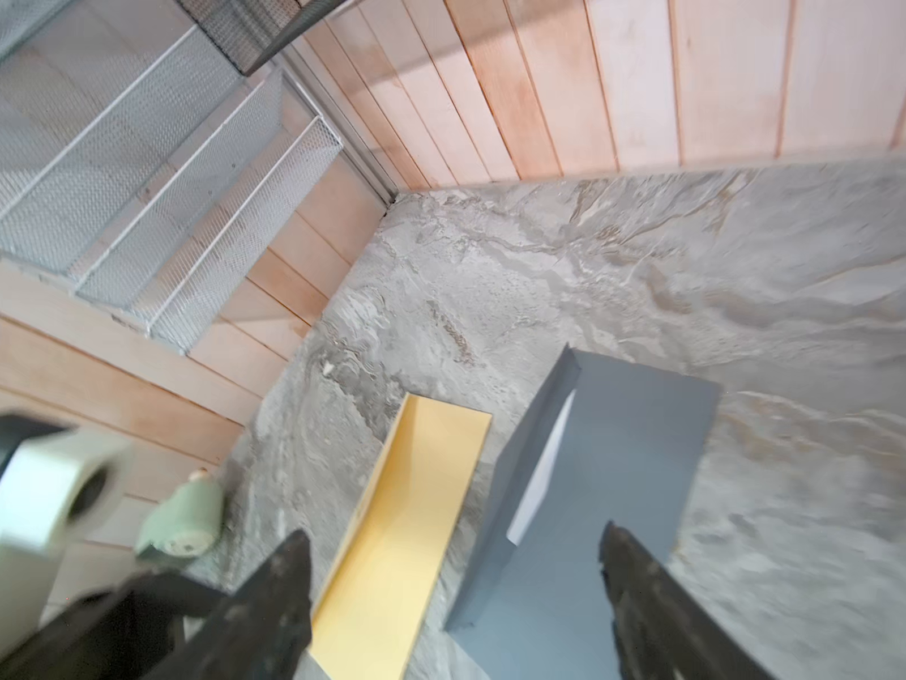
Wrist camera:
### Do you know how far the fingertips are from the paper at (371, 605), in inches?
approximately 10.9in

